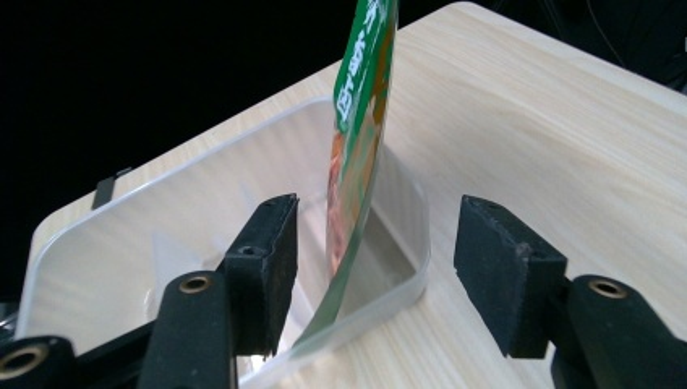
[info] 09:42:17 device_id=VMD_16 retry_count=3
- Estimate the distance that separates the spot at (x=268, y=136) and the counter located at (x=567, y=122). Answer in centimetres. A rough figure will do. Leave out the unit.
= 25
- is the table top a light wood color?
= yes, it's light wood
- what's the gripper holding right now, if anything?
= nothing, the jaws look open
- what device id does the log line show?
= the device id in the log is VMD_16.
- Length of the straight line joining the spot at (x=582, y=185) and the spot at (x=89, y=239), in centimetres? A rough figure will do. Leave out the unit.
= 36
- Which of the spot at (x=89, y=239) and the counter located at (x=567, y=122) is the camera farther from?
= counter located at (x=567, y=122)
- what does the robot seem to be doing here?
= it seems to be moving a packet into or out of a plastic bin.
